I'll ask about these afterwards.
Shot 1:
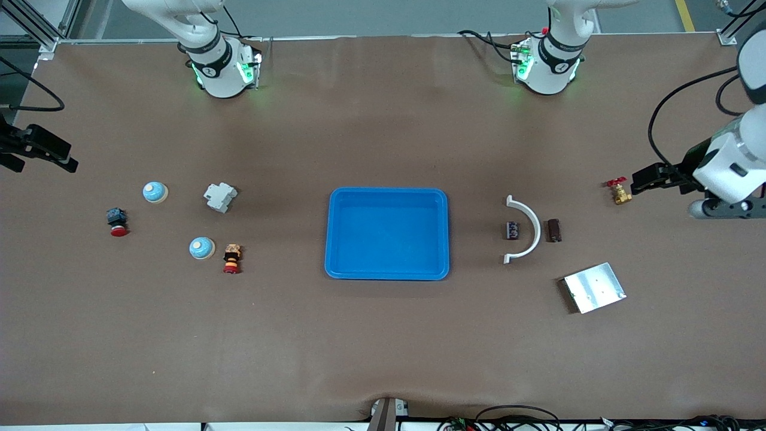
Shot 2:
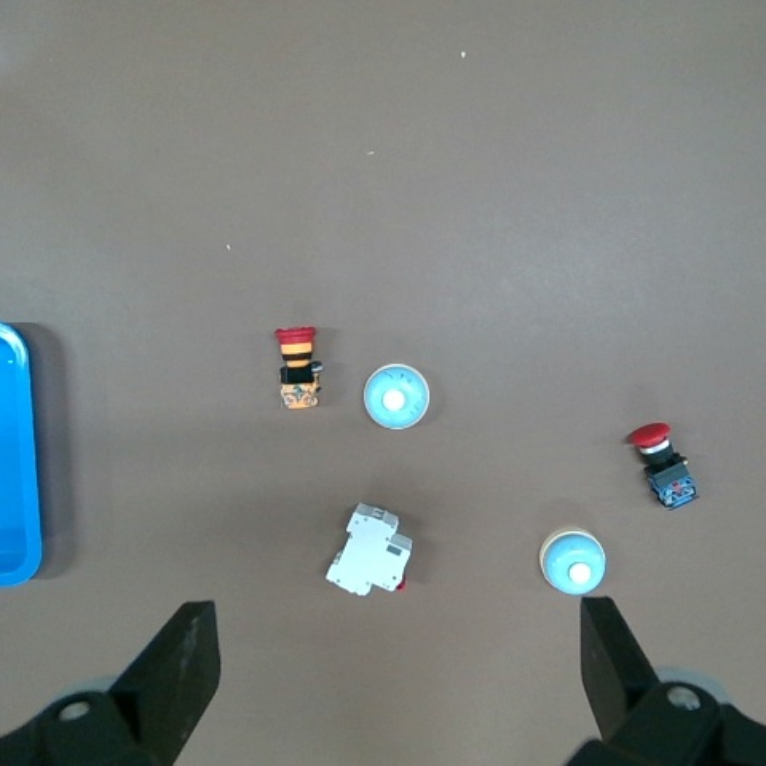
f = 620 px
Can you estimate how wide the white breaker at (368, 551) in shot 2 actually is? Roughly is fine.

6 centimeters

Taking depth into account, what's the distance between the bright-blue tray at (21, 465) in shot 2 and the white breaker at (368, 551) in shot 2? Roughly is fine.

35 centimeters

